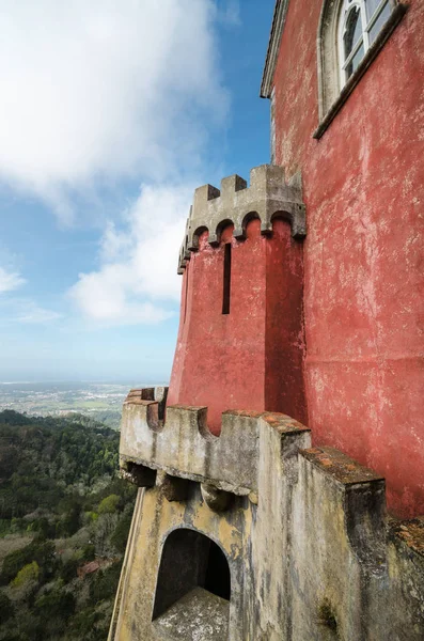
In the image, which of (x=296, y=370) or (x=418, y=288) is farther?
(x=296, y=370)

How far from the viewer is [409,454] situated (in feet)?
8.22

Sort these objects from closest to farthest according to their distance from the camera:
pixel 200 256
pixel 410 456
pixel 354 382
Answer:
pixel 410 456
pixel 354 382
pixel 200 256

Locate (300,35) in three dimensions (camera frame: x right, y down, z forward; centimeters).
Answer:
(155, -498, 538)

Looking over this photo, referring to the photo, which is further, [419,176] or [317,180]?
[317,180]

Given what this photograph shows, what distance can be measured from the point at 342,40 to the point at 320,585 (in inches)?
254

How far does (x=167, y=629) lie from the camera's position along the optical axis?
449cm

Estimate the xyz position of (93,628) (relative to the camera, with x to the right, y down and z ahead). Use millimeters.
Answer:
(-7671, 19938, 19906)

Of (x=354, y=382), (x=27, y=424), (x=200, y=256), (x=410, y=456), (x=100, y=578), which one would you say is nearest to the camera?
(x=410, y=456)

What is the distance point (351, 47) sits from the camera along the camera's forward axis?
4.38m

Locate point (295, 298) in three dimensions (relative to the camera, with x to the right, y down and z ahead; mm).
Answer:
(1206, -317, 4453)

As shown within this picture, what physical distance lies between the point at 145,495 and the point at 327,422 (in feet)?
10.4

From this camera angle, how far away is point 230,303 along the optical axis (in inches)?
181

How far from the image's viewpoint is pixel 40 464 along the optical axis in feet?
171

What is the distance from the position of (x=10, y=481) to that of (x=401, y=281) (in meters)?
59.3

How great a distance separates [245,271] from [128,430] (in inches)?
114

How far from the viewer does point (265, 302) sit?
4270mm

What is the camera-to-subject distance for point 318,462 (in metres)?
2.17

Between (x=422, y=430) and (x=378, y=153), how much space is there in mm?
2625

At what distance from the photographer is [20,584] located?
25859 millimetres

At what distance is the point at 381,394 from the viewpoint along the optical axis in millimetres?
2859

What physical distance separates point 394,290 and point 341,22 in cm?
446

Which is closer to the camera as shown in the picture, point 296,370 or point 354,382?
point 354,382
